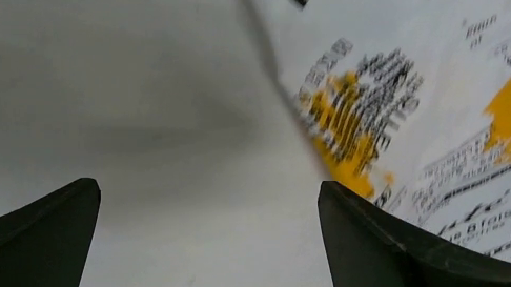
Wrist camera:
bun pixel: Can't see any bun
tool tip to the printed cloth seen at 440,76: 13 cm
